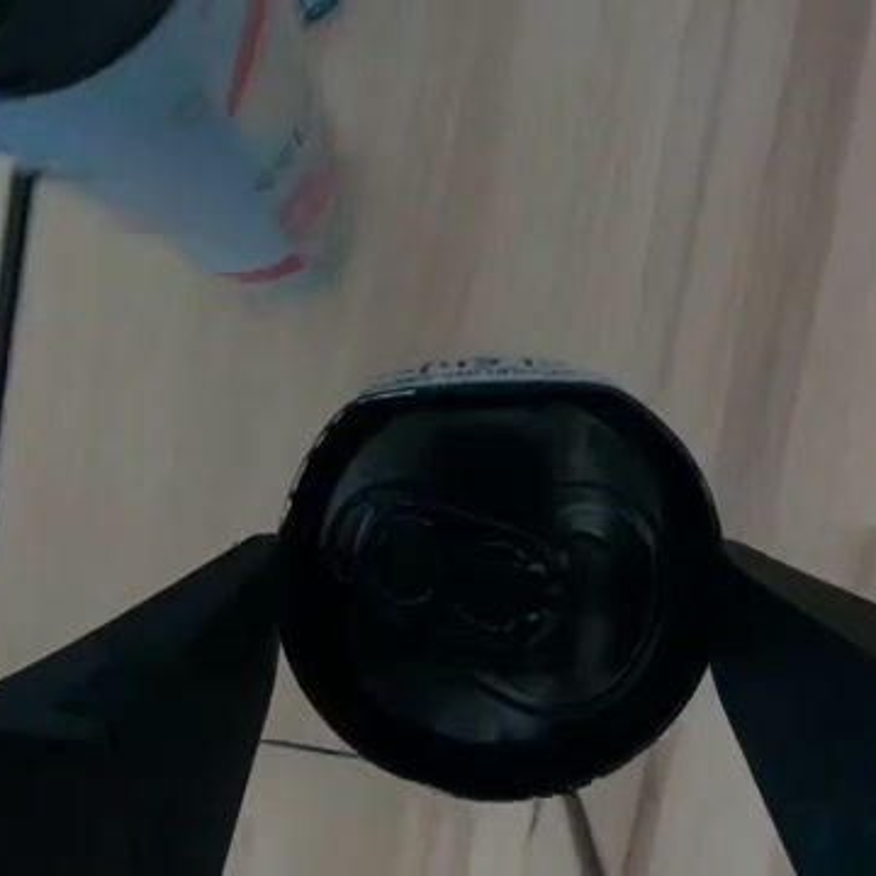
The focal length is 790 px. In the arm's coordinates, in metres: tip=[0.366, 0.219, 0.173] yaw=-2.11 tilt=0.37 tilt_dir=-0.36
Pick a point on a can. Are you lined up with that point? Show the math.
Can: at (147, 96)
Spot straight below the gripper: (514, 583)
Error right in the picture ≈ -0.048 m
Error up in the picture ≈ 0.065 m
Picture right, in the arm's axes = (cos(yaw), sin(yaw)) = (cos(-2.11), sin(-2.11)) = (-0.513, -0.858)
Picture up, in the arm's axes = (-sin(yaw), cos(yaw)) = (0.858, -0.513)
Move = error right · picture right + error up · picture up = -0.048 · (-0.513, -0.858) + 0.065 · (0.858, -0.513) = (0.080, 0.008) m
Target = tip + move = (0.366, 0.219) + (0.080, 0.008) = (0.446, 0.227) m
Distance to move = √(0.080² + 0.008²) = 0.080 m
Lined up (within 0.02 m)? 0.080 ≥ 0.02, so no
